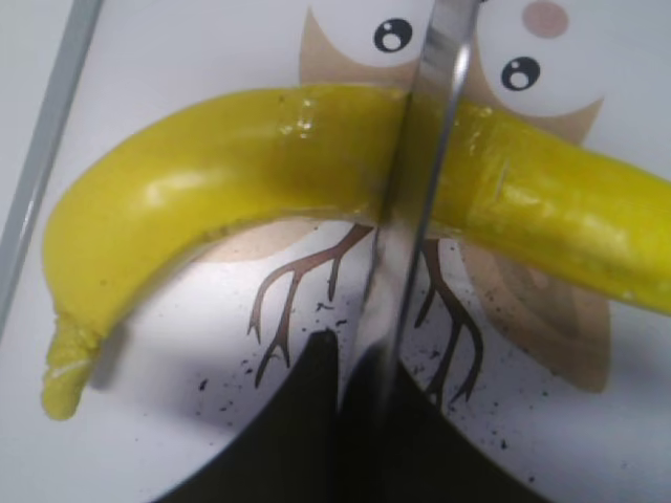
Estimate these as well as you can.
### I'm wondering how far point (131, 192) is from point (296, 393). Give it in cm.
It's about 5.2 centimetres.

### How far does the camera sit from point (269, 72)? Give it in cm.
Its depth is about 13.6 centimetres.

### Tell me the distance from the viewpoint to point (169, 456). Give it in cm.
Somewhere near 14.0 centimetres.

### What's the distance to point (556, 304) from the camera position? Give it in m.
Maybe 0.138 metres.

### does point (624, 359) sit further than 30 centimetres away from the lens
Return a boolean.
False

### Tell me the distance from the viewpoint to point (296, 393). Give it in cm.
That's 8.9 centimetres.

